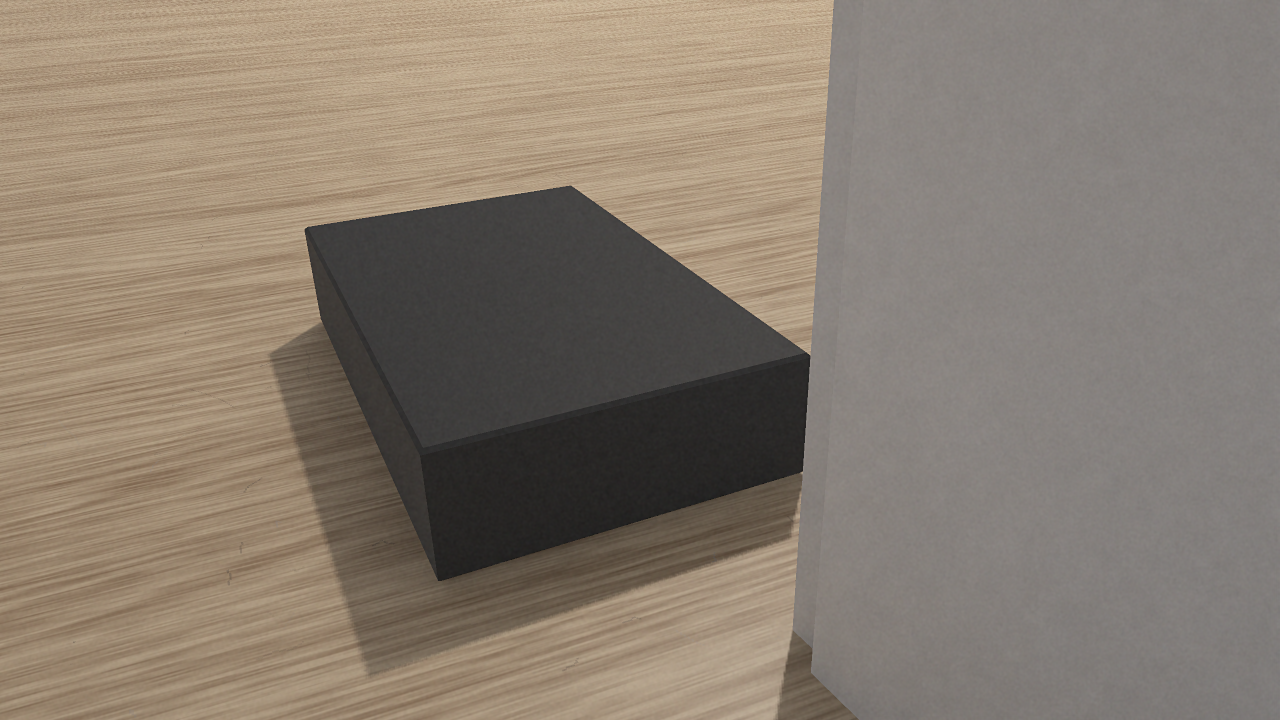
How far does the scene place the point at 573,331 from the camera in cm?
19.6

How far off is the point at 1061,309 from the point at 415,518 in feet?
0.40

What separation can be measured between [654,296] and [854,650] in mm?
94

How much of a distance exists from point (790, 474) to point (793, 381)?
21mm

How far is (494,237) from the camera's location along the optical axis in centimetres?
24.5

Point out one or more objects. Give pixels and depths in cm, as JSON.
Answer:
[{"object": "box", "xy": [549, 373], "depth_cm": 18.1}]

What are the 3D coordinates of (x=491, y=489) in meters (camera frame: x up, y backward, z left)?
(-0.022, -0.167, 0.025)

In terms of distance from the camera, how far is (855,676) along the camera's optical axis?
140 mm

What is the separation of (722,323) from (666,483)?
1.40 inches

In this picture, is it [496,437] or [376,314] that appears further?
[376,314]

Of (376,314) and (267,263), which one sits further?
(267,263)

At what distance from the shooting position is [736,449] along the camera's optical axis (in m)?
0.19

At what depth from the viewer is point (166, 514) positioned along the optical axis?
0.19 meters

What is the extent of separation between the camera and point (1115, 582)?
97mm

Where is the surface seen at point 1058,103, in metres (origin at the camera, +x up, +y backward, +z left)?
(0.023, -0.089, -0.038)

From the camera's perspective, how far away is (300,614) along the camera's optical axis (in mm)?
164

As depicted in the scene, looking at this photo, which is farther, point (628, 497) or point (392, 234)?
point (392, 234)

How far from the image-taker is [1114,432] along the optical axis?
9.2 cm
